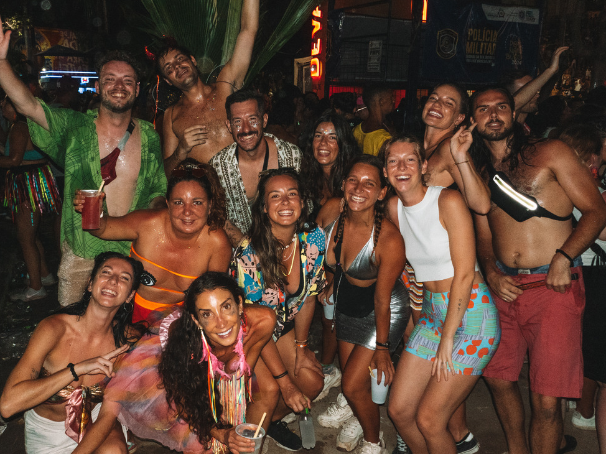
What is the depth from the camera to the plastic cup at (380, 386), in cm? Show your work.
Edge pixels: (376, 368), (379, 404)
Actual size parallel to the image plane ≈ 13.9 cm
Size in the image = √((379 − 376)² + (404 − 368)²) = 36 px
Focal length ≈ 590 px
Depth = focal length × actual size / size in the image = 590 × 13.9 / 36 = 227.8 cm
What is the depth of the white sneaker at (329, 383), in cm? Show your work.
Edge pixels: (330, 365), (319, 400)
Actual size parallel to the image plane ≈ 20.4 cm
Size in the image = √((330 − 319)² + (400 − 365)²) = 37 px
Depth = focal length × actual size / size in the image = 590 × 20.4 / 37 = 325.3 cm
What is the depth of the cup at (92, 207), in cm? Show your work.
Edge pixels: (90, 189), (94, 229)
Actual size parallel to the image plane ≈ 12.7 cm
Size in the image = √((94 − 90)² + (229 − 189)²) = 40 px
Depth = focal length × actual size / size in the image = 590 × 12.7 / 40 = 187.3 cm
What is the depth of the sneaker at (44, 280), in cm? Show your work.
Edge pixels: (26, 280), (57, 279)
Actual size parallel to the image plane ≈ 25.5 cm
Size in the image = √((57 − 26)² + (280 − 279)²) = 31 px
Depth = focal length × actual size / size in the image = 590 × 25.5 / 31 = 485.3 cm
